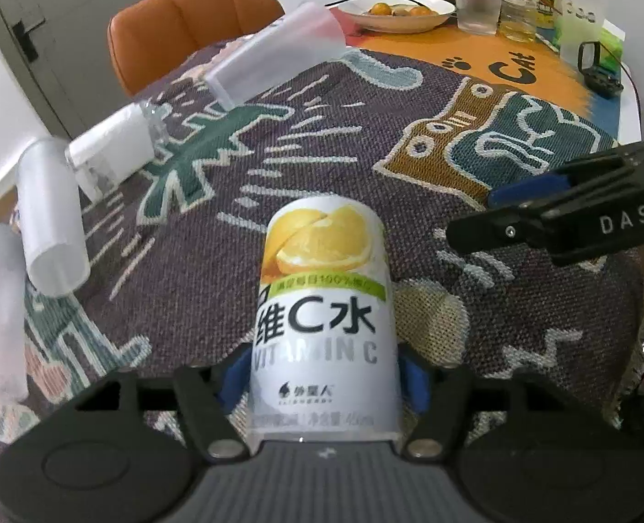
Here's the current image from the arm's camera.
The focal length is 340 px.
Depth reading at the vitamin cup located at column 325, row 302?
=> about 119 mm
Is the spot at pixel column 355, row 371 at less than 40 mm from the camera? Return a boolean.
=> false
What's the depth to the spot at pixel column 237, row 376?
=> about 110 mm
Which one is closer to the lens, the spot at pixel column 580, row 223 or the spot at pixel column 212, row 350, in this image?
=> the spot at pixel column 580, row 223
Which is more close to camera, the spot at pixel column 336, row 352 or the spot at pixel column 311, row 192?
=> the spot at pixel column 336, row 352
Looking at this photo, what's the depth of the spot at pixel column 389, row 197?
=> about 223 mm
